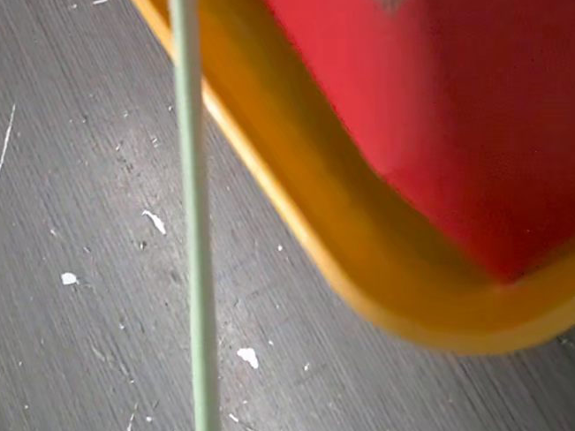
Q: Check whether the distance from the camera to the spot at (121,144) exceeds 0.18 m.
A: yes
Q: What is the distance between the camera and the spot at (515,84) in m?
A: 0.194 m
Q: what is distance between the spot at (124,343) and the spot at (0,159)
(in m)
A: 0.126 m
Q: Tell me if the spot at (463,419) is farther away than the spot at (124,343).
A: no
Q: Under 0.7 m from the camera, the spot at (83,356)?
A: yes
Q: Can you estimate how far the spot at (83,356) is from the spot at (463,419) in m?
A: 0.189 m
